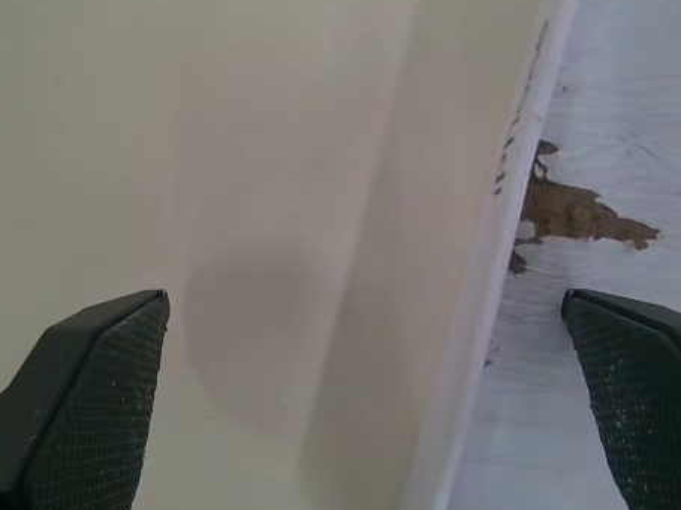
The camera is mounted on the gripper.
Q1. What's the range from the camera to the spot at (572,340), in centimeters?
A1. 9.9 centimeters

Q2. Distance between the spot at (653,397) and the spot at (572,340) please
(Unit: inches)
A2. 0.9 inches

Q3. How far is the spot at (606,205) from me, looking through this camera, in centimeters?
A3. 11.3 centimeters

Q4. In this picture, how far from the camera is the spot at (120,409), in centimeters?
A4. 7.7 centimeters

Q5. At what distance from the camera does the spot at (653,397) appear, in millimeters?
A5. 78 millimeters

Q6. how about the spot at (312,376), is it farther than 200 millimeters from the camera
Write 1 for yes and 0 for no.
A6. 0

